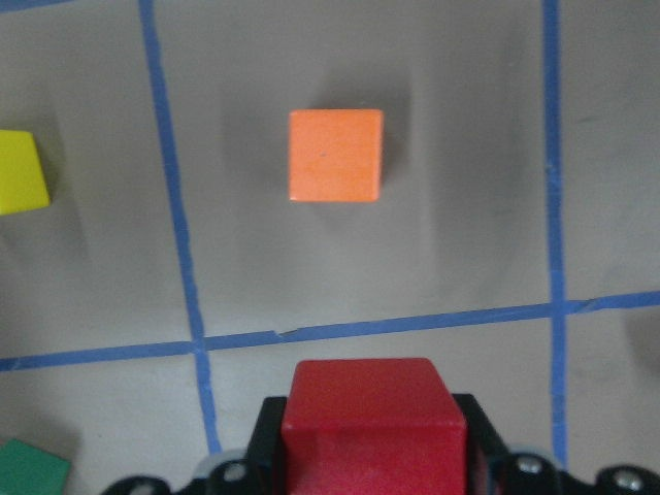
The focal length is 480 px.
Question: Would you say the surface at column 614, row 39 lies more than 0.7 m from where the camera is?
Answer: no

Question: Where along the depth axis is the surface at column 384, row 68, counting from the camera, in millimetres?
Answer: 294 mm

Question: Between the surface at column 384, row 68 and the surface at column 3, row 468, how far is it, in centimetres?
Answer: 38 cm

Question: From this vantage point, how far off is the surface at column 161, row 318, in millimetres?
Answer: 333 mm

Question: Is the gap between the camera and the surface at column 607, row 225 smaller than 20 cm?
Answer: no

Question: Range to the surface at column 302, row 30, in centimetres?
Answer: 29 cm

